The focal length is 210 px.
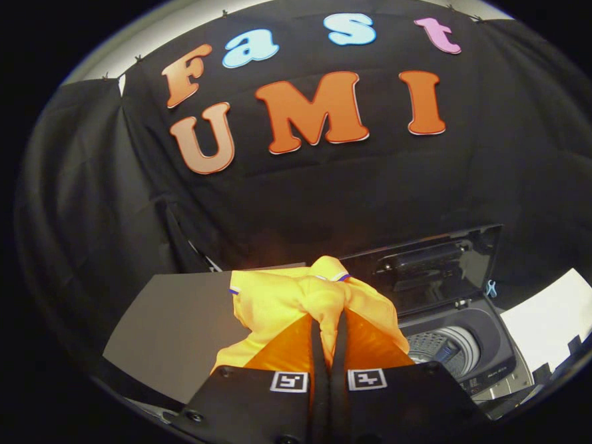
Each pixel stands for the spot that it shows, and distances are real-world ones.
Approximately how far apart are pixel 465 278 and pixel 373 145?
1.992 feet

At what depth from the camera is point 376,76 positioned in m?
0.569

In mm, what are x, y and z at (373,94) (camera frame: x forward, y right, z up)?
(611, 260, 541)

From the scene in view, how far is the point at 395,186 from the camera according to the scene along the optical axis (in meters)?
0.779

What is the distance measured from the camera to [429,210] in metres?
0.798

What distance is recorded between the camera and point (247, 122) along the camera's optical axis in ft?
2.359

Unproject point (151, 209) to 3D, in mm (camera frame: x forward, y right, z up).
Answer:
(865, -714, 67)

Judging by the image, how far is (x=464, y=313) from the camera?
37.5 cm

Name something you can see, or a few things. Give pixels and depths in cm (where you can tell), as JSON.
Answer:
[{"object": "washing machine", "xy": [462, 351], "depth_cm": 34.6}, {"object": "orange garment", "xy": [303, 303]}]

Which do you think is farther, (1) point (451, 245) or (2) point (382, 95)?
(2) point (382, 95)

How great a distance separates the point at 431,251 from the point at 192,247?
106.0cm

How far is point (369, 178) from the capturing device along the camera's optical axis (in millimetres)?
780

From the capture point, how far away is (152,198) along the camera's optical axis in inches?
34.17

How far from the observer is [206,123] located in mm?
731

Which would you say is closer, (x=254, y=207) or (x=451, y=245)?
(x=451, y=245)

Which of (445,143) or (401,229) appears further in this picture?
(401,229)

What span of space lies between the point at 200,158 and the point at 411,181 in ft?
2.902

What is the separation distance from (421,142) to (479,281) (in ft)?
2.033
